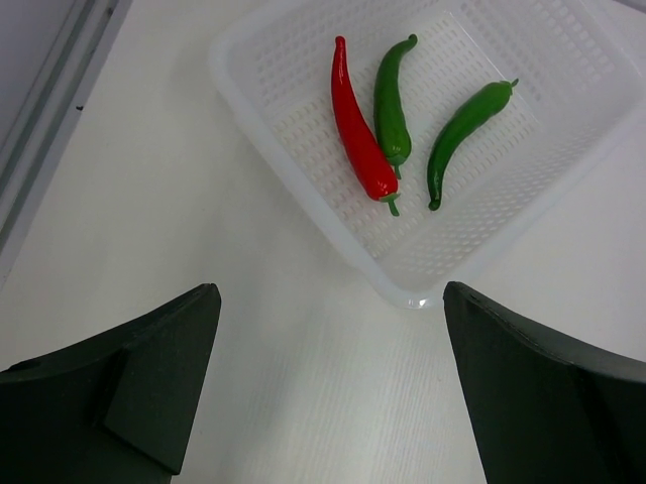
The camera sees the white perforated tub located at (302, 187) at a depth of 27.9cm.
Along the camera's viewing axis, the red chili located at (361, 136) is 37.5cm out.
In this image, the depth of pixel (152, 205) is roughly 35.8cm.
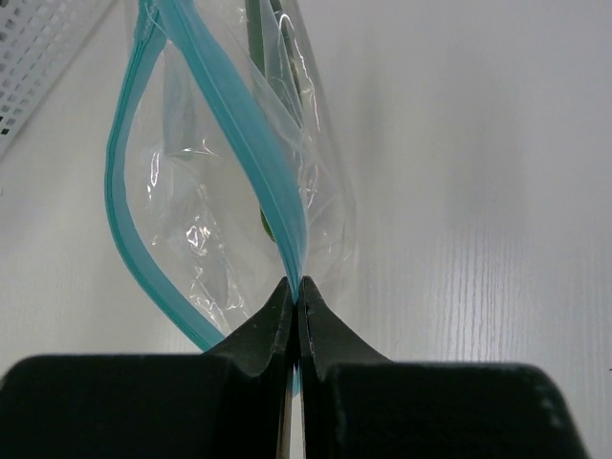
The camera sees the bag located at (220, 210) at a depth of 30.2cm.
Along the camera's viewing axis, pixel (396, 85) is 27.9cm out.
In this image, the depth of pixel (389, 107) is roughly 27.9cm.
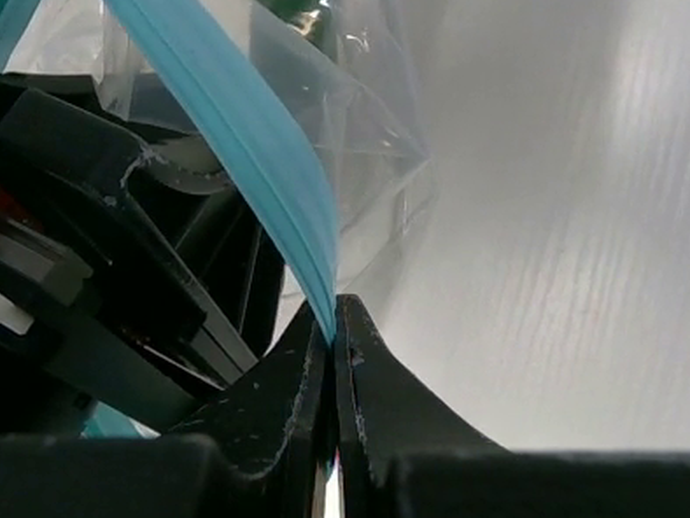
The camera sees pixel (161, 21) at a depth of 10.9cm.
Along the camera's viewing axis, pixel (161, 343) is 14.3cm out.
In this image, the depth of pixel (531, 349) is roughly 24.3cm.
